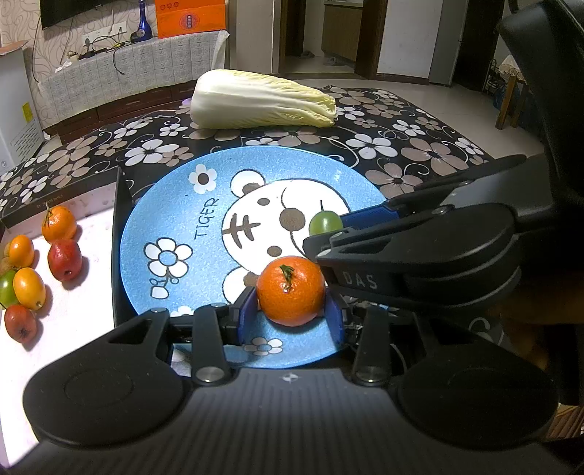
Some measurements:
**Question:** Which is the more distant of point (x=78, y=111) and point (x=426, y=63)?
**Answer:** point (x=426, y=63)

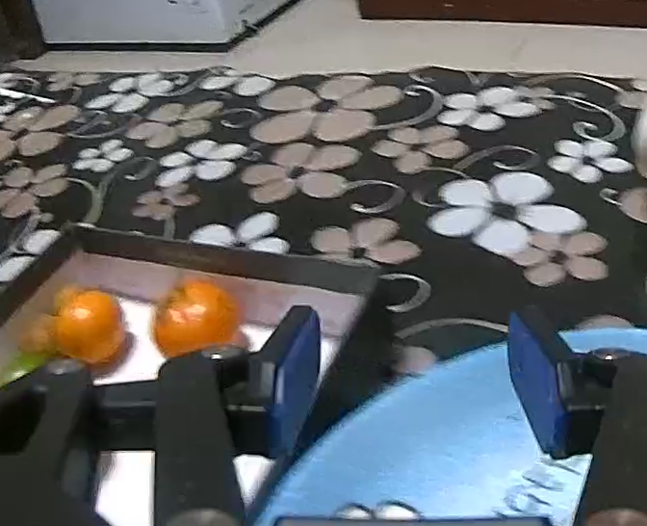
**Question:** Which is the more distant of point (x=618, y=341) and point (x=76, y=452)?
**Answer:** point (x=618, y=341)

